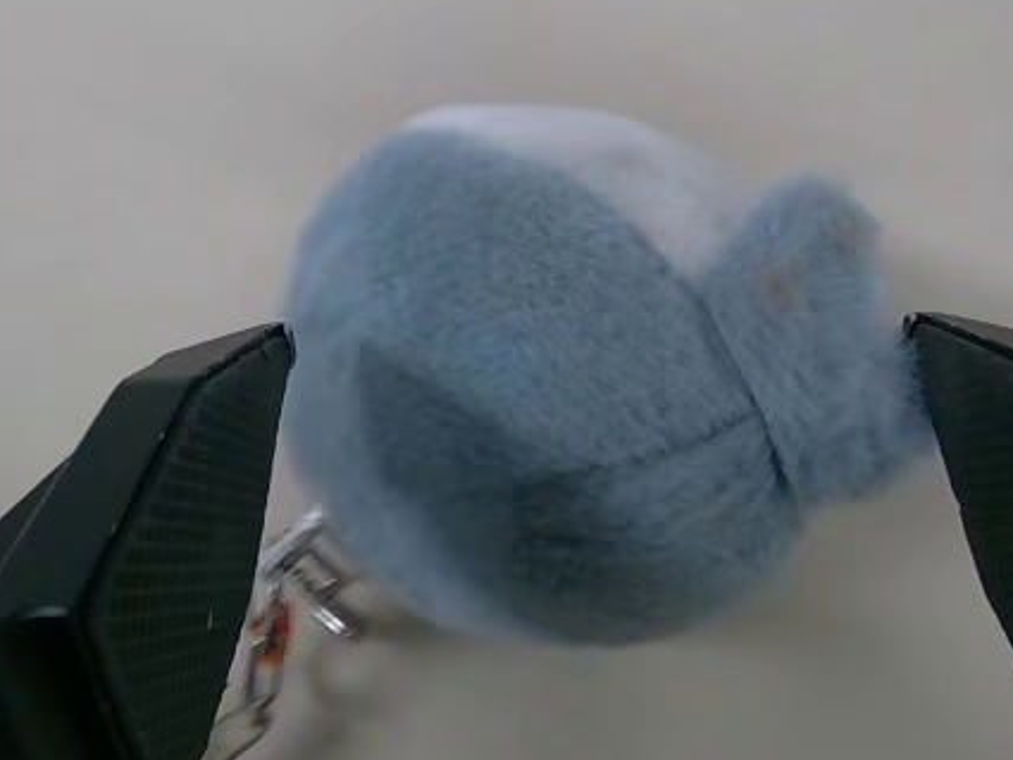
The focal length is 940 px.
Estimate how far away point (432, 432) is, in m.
0.102
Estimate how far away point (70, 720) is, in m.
0.061
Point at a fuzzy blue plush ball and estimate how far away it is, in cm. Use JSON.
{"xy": [561, 391], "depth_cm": 10.0}
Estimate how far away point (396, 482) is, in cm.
10.4
